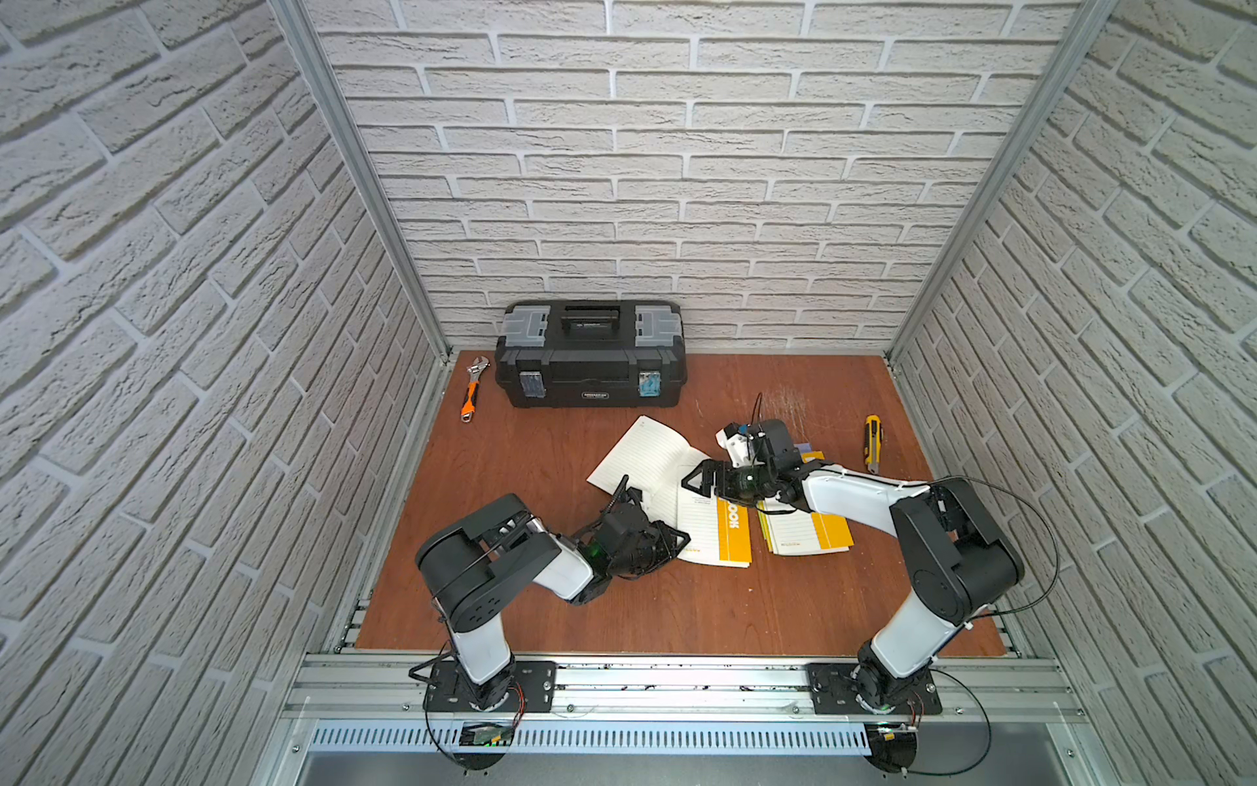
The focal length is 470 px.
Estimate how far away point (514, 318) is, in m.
1.049
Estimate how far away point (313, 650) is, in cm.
80.2
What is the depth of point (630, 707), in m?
0.743
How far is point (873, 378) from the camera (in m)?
1.182
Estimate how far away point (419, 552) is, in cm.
49.3
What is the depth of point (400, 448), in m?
1.079
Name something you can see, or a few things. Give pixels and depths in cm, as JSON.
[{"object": "black plastic toolbox", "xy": [550, 353], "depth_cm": 98.0}, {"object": "aluminium base rail", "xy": [616, 722], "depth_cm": 73.1}, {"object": "orange handled adjustable wrench", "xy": [469, 401], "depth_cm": 110.9}]
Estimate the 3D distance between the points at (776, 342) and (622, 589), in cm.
74.3
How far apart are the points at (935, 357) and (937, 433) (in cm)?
17.9
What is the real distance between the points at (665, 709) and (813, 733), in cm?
22.7
